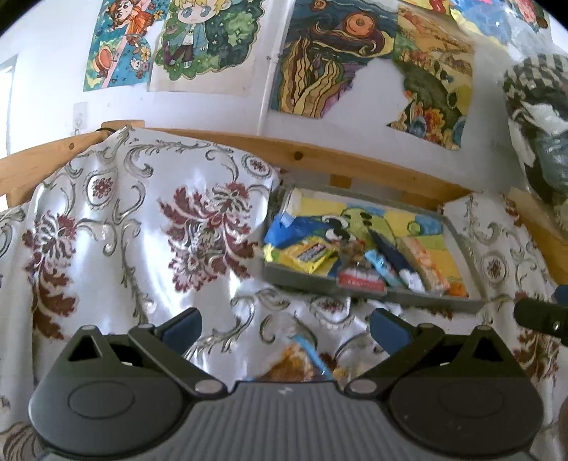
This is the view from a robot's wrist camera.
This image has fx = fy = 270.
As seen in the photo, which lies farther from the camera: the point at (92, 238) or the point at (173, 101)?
the point at (173, 101)
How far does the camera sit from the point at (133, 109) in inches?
around 20.6 inches
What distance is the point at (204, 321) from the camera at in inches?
around 11.2 inches
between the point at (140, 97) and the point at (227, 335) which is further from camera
the point at (140, 97)
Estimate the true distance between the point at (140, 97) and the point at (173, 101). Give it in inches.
around 4.0 inches
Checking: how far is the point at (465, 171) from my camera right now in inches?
around 23.9 inches
